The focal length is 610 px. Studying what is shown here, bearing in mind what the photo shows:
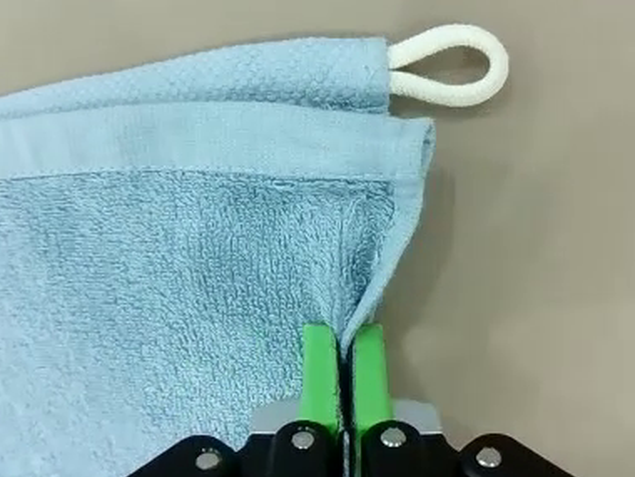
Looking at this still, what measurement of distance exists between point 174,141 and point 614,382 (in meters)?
0.145

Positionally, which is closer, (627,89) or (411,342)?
(627,89)

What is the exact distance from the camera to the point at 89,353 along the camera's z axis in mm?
167

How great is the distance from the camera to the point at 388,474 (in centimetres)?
9.2

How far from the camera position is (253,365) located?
155 mm

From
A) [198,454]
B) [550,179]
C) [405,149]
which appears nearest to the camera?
[198,454]

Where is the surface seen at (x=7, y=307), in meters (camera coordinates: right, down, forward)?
(-0.096, 0.023, 0.170)

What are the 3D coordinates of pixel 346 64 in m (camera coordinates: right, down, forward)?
(0.007, -0.042, 0.144)

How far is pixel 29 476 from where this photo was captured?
183 millimetres

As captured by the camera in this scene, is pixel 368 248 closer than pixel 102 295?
Yes

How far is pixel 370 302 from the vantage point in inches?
5.39

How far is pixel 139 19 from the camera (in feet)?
0.531

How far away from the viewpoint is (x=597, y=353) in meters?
0.165

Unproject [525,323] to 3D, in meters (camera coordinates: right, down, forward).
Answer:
(0.060, 0.025, 0.166)

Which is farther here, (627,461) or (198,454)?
(627,461)

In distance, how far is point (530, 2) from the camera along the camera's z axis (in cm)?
14.5

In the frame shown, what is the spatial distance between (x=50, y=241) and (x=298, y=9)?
95 millimetres

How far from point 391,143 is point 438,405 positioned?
0.086m

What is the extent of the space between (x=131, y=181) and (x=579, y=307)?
0.423 feet

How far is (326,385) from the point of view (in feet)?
0.392

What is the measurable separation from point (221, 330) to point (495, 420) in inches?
3.46

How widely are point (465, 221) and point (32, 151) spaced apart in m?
0.123

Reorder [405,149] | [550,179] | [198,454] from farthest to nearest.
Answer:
[550,179] > [405,149] > [198,454]
